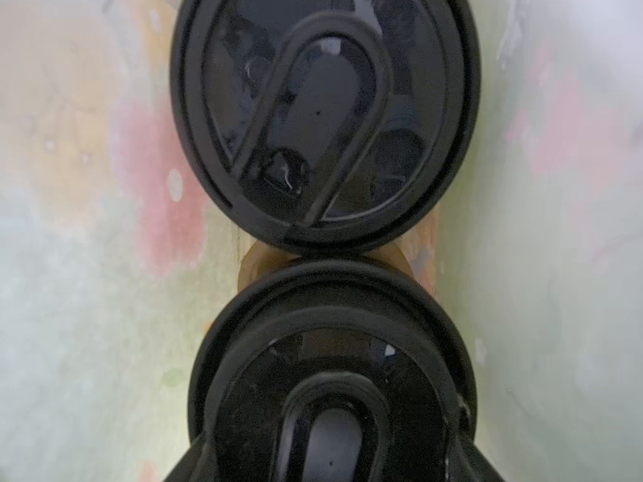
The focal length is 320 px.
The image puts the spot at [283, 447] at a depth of 8.0 cm.
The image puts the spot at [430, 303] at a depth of 9.0 cm.
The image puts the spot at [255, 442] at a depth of 8.2 cm.
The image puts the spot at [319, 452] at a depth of 8.0 cm.
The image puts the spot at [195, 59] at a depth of 8.0 cm.
